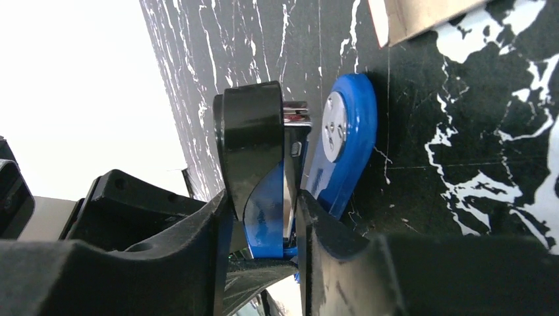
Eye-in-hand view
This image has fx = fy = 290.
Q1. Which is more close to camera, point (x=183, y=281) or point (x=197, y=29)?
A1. point (x=183, y=281)

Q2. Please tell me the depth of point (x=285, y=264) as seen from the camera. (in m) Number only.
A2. 0.170

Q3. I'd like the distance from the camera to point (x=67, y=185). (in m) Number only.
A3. 0.584

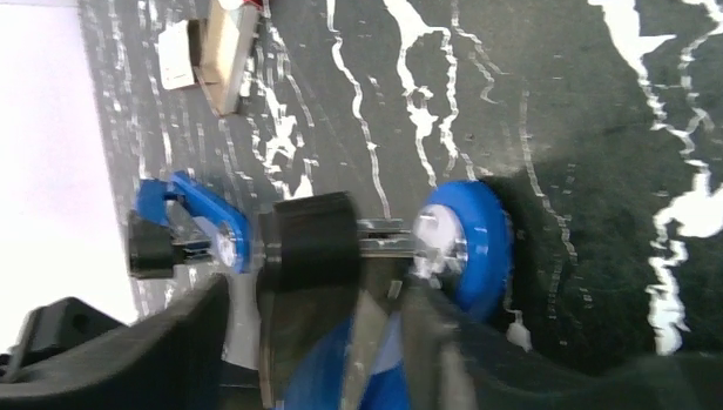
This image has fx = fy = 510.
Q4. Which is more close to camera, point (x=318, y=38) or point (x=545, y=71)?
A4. point (x=545, y=71)

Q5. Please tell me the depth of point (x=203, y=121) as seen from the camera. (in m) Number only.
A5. 0.342

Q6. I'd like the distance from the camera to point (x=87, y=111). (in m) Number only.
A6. 0.800

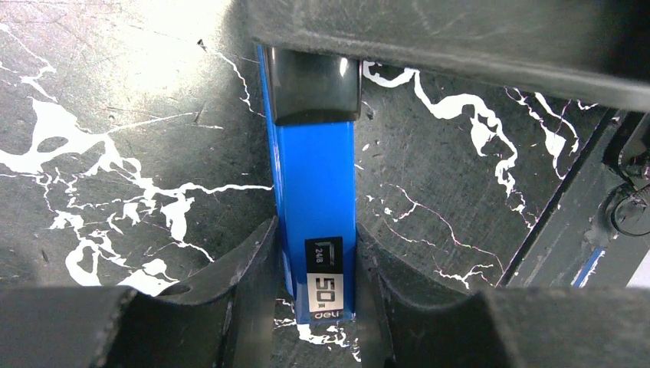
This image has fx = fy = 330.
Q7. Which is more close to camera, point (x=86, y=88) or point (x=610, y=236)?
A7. point (x=86, y=88)

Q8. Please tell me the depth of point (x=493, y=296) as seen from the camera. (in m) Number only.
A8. 0.034

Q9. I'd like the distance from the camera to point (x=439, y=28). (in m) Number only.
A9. 0.071

